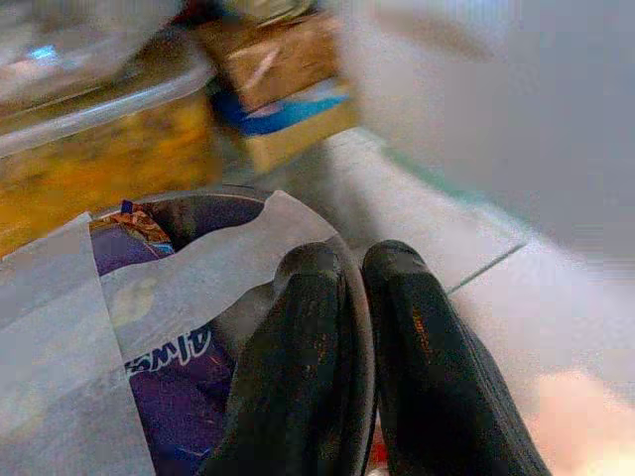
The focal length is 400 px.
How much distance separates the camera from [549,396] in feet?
0.62

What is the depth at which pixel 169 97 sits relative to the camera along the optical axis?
0.556ft

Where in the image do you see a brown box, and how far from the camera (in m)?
[278, 55], 0.197 m

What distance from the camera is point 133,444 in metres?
0.10

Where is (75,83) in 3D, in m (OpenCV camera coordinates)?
(-0.097, -0.060, 0.160)

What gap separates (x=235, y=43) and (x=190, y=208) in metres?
0.09

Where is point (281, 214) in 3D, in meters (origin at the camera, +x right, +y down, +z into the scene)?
(-0.012, -0.006, 0.134)

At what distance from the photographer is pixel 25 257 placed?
0.487 feet

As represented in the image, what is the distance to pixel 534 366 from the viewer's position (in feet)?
0.62

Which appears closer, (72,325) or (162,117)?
(72,325)

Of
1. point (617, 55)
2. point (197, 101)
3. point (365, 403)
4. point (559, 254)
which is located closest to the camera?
point (365, 403)

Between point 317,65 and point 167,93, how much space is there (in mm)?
80

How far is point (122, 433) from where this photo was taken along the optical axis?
10.2 centimetres

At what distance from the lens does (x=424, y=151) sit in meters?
0.19

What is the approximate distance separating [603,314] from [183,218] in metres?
0.16

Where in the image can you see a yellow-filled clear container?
[109, 149]

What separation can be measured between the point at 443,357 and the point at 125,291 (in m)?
0.11

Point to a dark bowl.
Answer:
(358, 328)

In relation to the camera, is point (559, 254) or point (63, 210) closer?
point (559, 254)

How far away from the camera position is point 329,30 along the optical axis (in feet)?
0.67

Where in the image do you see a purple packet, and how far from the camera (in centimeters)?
(174, 386), 10.9 centimeters
